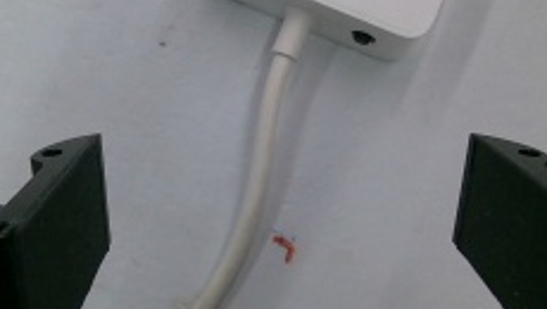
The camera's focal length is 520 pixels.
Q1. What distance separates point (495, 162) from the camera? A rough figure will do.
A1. ~10 cm

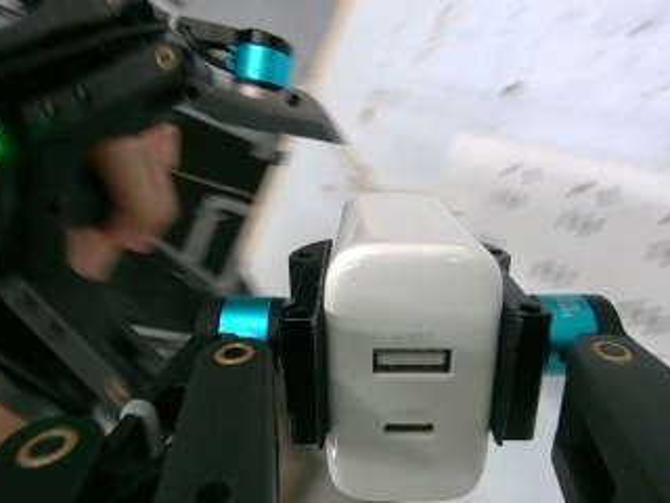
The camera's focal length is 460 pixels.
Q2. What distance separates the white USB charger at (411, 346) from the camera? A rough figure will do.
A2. ~8 cm

